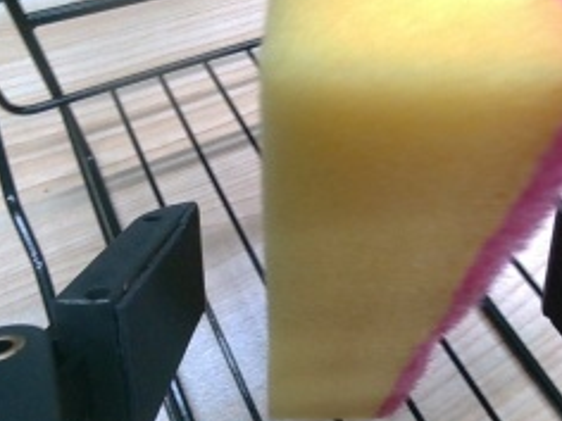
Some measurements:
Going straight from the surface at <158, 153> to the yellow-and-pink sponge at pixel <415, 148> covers 184 mm.
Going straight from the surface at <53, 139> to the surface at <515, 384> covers 200 mm.
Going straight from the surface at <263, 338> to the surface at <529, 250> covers 107 mm.
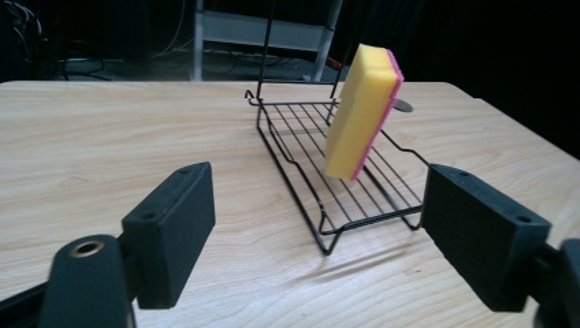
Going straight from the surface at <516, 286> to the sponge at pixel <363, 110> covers 186 mm.
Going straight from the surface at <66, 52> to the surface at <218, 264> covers 1851 mm.
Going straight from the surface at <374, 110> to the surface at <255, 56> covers 2078 mm.
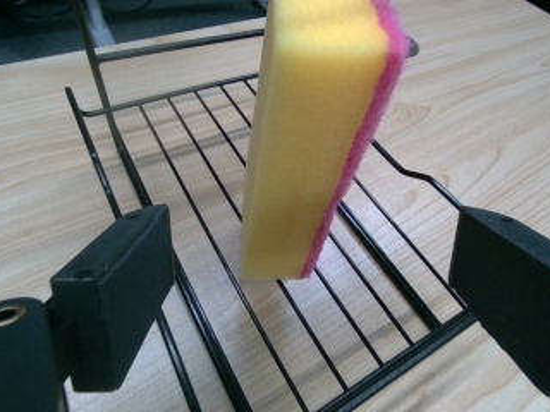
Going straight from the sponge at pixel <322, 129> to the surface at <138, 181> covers 160 mm.
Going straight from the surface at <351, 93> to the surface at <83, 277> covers 69 mm.
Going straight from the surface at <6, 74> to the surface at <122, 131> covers 107 mm.
